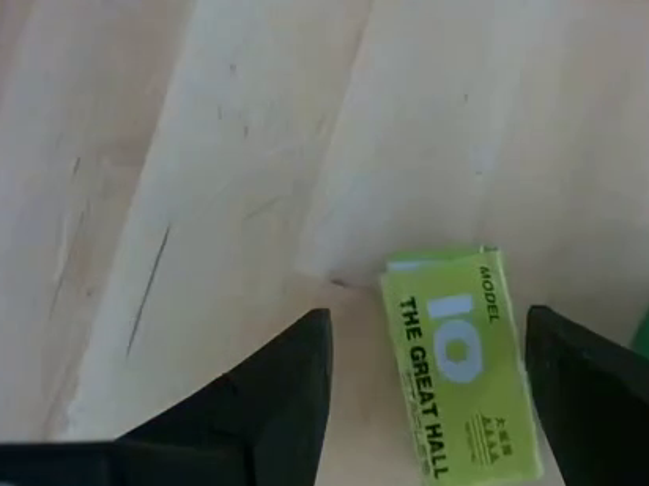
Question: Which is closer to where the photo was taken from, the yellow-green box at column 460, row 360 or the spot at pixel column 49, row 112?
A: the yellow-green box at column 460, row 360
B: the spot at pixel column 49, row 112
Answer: A

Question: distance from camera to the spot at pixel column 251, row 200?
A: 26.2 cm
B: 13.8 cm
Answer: B

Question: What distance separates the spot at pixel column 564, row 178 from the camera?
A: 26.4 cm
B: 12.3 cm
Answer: B

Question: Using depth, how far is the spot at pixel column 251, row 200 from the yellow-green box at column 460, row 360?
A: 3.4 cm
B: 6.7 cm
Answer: B

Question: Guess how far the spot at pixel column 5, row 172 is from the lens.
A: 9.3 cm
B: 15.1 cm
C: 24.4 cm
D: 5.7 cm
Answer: B

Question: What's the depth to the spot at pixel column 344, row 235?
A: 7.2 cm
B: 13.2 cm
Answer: B

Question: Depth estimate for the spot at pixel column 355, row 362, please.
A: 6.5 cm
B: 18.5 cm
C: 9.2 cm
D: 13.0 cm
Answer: D

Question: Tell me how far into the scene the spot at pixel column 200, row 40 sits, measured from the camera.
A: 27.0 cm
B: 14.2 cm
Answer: B

